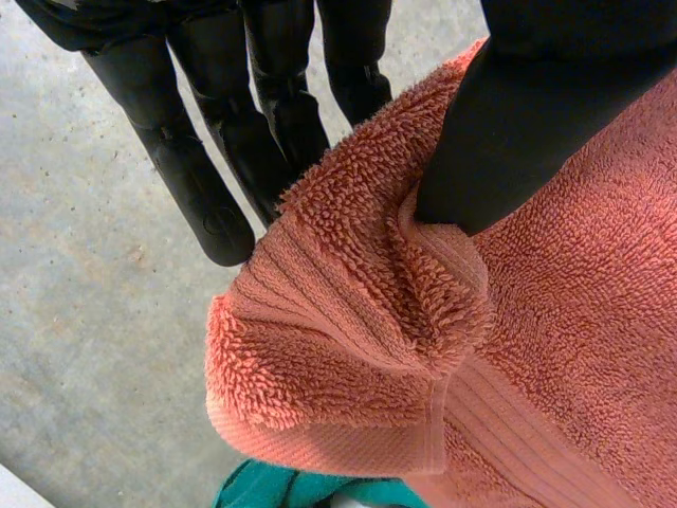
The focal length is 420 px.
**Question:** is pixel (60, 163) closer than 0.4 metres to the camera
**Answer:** No

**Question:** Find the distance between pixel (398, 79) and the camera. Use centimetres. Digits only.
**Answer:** 77.0

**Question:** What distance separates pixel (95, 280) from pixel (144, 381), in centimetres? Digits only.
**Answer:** 16.8

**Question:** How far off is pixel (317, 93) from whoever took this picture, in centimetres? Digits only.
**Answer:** 72.7

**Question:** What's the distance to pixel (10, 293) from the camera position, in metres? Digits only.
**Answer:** 0.586

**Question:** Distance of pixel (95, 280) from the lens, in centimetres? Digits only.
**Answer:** 61.7

